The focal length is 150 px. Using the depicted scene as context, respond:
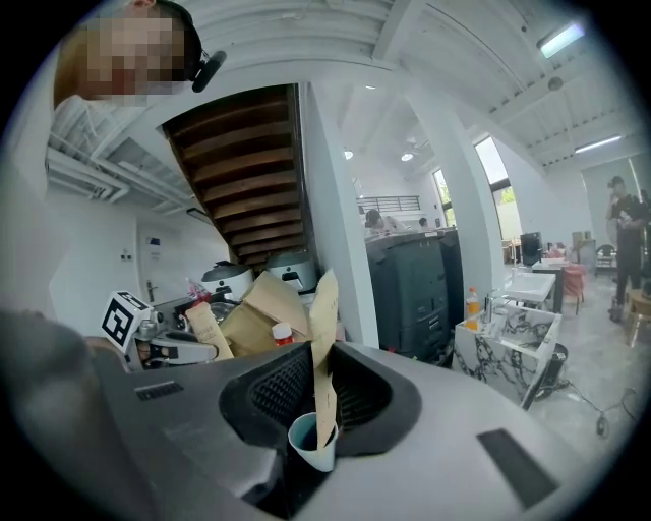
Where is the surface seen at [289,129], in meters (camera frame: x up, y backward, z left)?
(1.301, -1.192, 0.363)

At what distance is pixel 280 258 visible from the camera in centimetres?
154.2

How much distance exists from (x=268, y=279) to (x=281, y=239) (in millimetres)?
1696

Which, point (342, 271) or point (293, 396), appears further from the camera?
point (342, 271)

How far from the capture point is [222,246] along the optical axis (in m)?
2.618

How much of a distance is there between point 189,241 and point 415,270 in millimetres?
3529

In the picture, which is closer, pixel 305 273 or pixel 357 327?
pixel 357 327

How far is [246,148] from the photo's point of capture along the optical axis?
4.057ft

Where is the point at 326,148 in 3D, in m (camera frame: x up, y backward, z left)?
(0.721, -0.826, 0.004)

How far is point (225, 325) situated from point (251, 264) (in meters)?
2.161

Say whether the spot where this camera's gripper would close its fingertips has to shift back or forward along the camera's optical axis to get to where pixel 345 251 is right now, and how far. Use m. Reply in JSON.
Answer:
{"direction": "forward", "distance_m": 0.759}

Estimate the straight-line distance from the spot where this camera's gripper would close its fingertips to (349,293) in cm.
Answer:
84.7

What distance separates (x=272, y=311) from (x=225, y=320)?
0.195 meters

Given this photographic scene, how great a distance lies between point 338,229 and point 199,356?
88.0cm

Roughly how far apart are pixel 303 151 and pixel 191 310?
2.133m

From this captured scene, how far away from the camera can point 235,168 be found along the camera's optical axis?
4.279 feet

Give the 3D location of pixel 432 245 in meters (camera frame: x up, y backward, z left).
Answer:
(0.121, -0.937, -0.737)

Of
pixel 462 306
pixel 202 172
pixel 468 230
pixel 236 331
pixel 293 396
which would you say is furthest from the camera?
pixel 202 172

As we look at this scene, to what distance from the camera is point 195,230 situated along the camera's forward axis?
2384 millimetres

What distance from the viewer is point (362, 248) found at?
31.42 inches

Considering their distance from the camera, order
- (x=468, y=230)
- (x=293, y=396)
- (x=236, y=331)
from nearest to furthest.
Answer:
(x=293, y=396) → (x=236, y=331) → (x=468, y=230)

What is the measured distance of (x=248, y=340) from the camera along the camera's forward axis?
0.515m

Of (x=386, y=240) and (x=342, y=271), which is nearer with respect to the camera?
(x=386, y=240)

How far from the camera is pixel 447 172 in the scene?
861 mm

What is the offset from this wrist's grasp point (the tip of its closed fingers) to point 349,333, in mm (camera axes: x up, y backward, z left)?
(-493, -1019, -184)

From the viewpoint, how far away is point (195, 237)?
2395 mm

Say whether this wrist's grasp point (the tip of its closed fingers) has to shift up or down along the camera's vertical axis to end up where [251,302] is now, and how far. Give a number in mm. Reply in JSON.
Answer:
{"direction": "down", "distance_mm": 81}
